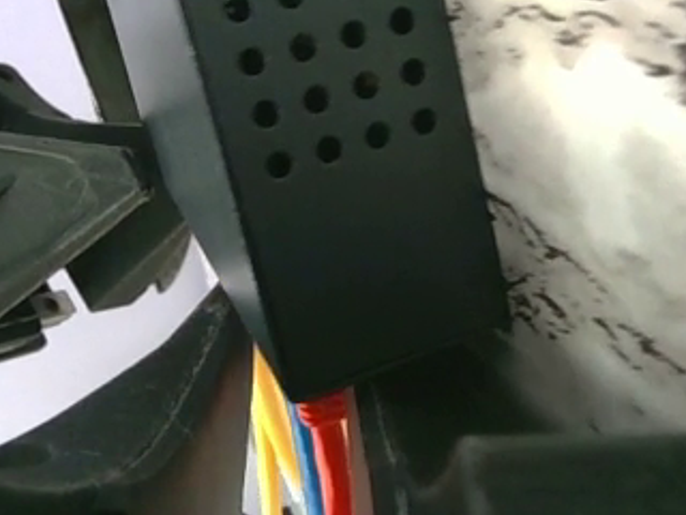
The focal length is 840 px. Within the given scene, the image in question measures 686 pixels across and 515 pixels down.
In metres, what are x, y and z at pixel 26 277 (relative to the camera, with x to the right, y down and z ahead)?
(-0.077, 0.005, 0.205)

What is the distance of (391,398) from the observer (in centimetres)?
9.1

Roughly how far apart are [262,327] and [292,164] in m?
0.017

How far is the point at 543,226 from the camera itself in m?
0.076

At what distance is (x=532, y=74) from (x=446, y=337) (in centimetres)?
3.1

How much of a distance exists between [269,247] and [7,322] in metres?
0.198

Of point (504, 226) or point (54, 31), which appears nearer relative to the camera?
point (504, 226)

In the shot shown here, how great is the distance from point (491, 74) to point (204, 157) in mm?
31

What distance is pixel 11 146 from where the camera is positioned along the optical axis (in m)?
0.203

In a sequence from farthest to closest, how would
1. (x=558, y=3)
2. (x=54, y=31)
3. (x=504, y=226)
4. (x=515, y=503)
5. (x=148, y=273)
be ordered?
1. (x=54, y=31)
2. (x=148, y=273)
3. (x=504, y=226)
4. (x=558, y=3)
5. (x=515, y=503)

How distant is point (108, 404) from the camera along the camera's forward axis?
3.54 inches

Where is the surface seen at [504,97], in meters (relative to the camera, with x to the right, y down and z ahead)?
(0.014, -0.014, 0.074)

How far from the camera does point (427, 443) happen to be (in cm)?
7.8

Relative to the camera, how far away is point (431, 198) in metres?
0.083

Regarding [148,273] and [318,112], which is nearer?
[318,112]

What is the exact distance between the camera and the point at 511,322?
9.0 centimetres

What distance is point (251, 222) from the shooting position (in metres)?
0.078

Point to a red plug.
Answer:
(329, 415)
